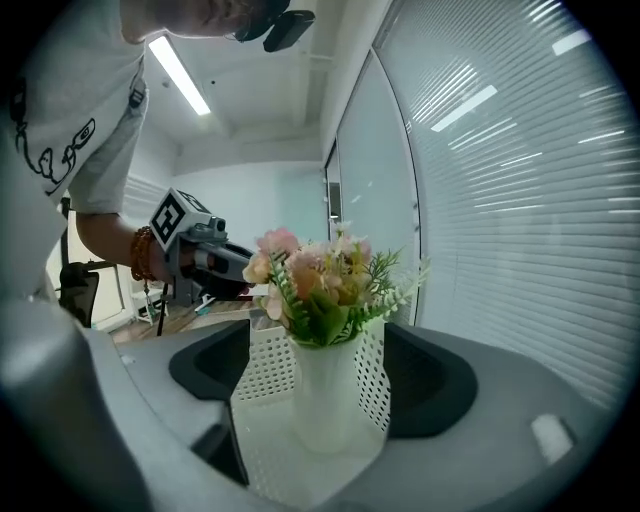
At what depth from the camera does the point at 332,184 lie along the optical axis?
2.505 metres

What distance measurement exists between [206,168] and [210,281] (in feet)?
11.045

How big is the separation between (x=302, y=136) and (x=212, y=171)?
1.837m

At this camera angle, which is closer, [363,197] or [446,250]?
[446,250]

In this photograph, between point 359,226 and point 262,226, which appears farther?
point 262,226

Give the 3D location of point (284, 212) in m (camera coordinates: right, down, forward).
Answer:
(-0.596, -0.690, 2.490)

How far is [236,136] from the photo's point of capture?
2.305m

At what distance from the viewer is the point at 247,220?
2.440 metres

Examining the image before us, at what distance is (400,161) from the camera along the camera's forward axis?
615 millimetres

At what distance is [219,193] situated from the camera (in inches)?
92.92

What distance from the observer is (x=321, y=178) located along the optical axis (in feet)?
8.272

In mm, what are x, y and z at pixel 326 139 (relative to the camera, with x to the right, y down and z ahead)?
(107, -1749, 2009)

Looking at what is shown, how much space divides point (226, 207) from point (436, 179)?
2.908m

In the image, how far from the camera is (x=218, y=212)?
238.2 centimetres

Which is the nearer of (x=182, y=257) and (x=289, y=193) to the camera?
(x=182, y=257)

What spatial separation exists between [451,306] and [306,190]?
2545mm

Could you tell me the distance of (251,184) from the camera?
2408 millimetres

